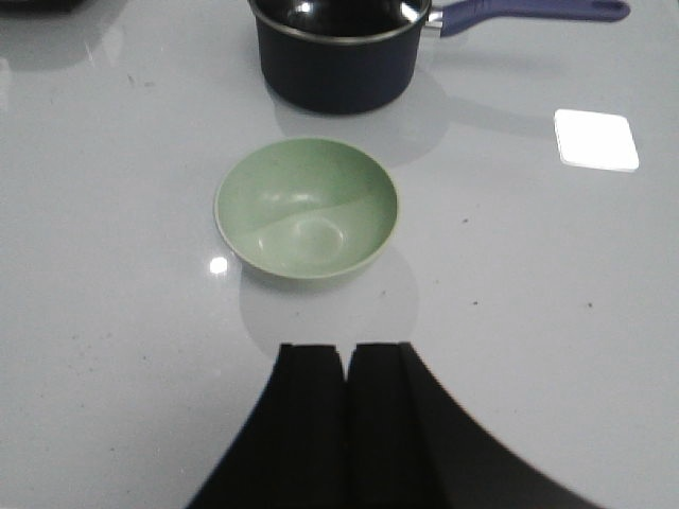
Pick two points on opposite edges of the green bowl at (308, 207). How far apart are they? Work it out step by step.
Real span ≈ 13.3 cm
Edges: (215, 208), (397, 208)
Span in pixels = 397 - 215 = 182 px
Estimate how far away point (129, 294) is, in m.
0.393
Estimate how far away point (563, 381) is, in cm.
36.8
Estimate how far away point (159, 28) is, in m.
0.591
